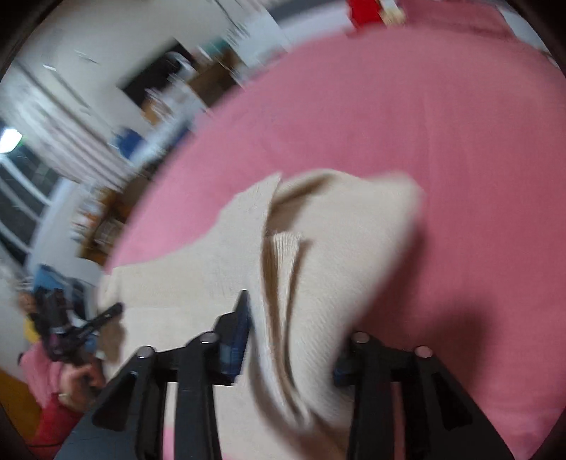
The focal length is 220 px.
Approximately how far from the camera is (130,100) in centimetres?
118.9

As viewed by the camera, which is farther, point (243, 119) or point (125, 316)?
point (243, 119)

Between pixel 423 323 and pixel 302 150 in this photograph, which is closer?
pixel 423 323

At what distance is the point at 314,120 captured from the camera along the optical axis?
336mm

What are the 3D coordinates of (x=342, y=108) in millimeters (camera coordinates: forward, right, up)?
(318, 96, 229)

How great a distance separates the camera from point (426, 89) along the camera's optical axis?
24.9 centimetres

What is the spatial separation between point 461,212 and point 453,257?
4.7 cm

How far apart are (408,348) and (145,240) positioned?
1.768ft

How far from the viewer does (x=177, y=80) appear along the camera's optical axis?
1.28 m

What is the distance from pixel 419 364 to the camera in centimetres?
6.2

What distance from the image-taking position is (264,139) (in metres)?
0.38

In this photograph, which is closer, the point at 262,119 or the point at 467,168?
the point at 467,168

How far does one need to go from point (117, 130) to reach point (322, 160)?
197.0cm

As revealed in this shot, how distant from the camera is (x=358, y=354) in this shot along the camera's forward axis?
0.254ft

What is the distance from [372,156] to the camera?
0.24 meters

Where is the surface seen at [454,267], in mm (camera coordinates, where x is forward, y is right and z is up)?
(139, 136, -21)

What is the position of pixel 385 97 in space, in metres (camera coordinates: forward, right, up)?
(0.284, 0.168, 0.244)

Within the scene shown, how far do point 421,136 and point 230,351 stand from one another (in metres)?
0.29

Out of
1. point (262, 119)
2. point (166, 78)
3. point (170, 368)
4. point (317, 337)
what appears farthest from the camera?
point (166, 78)

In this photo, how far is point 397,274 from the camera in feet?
0.53

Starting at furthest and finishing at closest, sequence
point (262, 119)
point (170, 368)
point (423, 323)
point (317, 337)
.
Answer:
point (262, 119) > point (423, 323) > point (317, 337) > point (170, 368)

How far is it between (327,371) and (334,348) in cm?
1.2

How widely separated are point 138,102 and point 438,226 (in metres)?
2.07
